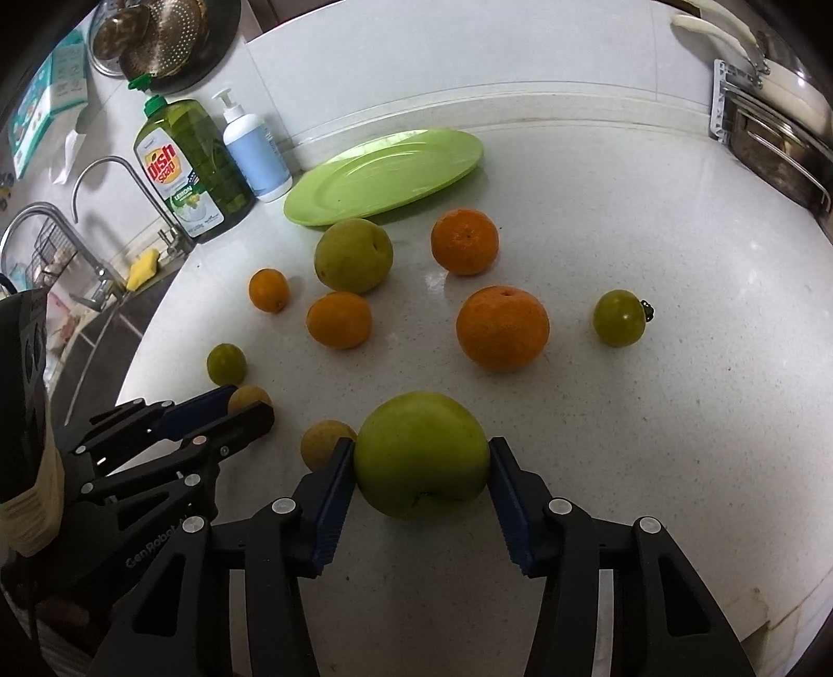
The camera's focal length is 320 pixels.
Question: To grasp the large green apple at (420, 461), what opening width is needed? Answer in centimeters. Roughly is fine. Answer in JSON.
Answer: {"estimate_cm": 5}

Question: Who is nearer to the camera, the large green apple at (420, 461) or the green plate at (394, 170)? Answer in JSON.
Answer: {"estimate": "large green apple"}

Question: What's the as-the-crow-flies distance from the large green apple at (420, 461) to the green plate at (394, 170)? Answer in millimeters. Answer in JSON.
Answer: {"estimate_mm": 325}

